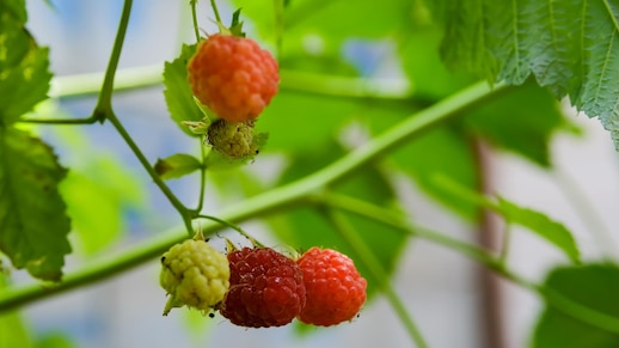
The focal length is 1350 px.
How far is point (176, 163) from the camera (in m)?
0.31
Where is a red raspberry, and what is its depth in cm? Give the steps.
Pixel: (233, 77)
Edge pixels: (197, 50), (269, 102)
Size in pixels = √((269 − 197)² + (102 − 50)²) = 89 px
Physical size ≈ 1.7 cm
Depth = focal length × physical size ÷ size in pixels = 1350 × 1.7 ÷ 89 = 25.8 cm
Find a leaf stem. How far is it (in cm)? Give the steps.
Pixel: (152, 172)
Edge pixels: (109, 113), (194, 233)
Size in pixels = √((194 − 109)² + (233 − 113)²) = 147 px
Physical size ≈ 3.3 cm
Depth = focal length × physical size ÷ size in pixels = 1350 × 3.3 ÷ 147 = 30.3 cm
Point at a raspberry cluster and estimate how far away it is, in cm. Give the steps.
Pixel: (292, 288)
Edge pixels: (228, 288), (366, 286)
Size in pixels = √((366 − 228)² + (288 − 286)²) = 138 px
Physical size ≈ 3.0 cm
Depth = focal length × physical size ÷ size in pixels = 1350 × 3.0 ÷ 138 = 29.3 cm
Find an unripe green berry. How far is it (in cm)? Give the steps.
Pixel: (194, 275)
Edge pixels: (188, 305), (201, 240)
Size in pixels = √((201 − 188)² + (305 − 240)²) = 66 px
Physical size ≈ 1.3 cm
Depth = focal length × physical size ÷ size in pixels = 1350 × 1.3 ÷ 66 = 26.6 cm
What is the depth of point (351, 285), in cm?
29.3
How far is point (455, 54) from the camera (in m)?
0.35
